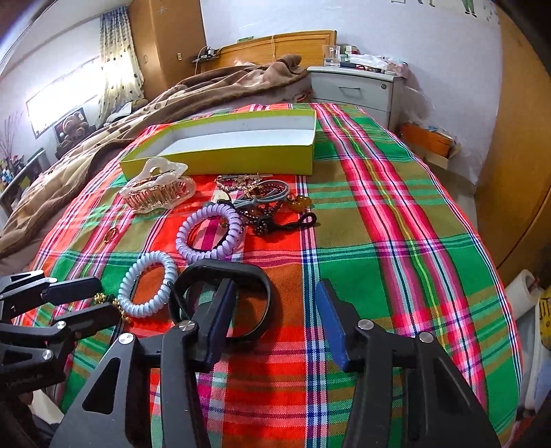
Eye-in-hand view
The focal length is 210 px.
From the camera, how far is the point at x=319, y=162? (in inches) Maybe 9.0 in.
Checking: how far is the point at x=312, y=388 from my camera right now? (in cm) Close to 8.5 cm.
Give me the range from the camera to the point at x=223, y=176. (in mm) 227 mm.
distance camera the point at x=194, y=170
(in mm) I'd estimate 232 mm.
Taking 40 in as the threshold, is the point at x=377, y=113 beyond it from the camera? no
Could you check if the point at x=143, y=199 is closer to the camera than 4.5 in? no
